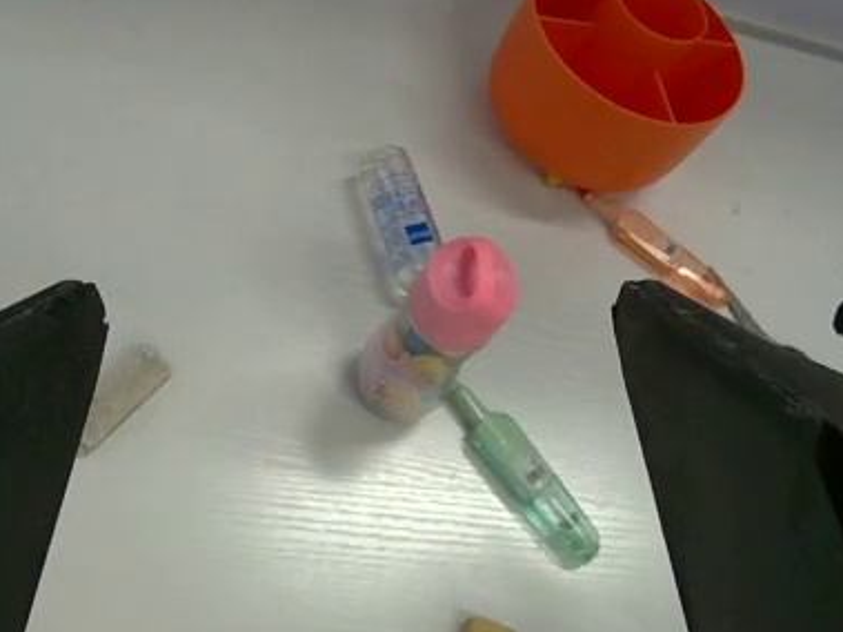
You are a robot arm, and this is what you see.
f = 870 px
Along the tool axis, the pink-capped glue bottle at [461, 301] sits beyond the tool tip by 110 millimetres.
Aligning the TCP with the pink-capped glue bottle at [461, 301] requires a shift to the right.
